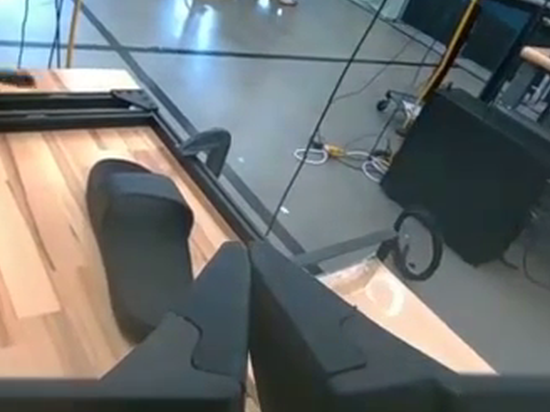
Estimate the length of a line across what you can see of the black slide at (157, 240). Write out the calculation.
Physical span: about 10.3 cm
Endpoints: (101, 255), (189, 233)
Span in the image = sqrt((189 - 101)^2 + (255 - 233)^2) = 91 px
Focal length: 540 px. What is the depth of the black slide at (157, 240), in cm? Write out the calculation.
Depth = focal length * physical span / span in the image = 540 * 10.3 / 91 = 61.1 cm
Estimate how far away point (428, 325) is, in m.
0.437
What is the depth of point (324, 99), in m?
3.505
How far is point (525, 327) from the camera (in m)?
2.156
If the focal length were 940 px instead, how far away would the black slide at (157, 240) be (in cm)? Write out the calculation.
Depth = focal length * physical span / span in the image = 940 * 10.3 / 91 = 106.4 cm
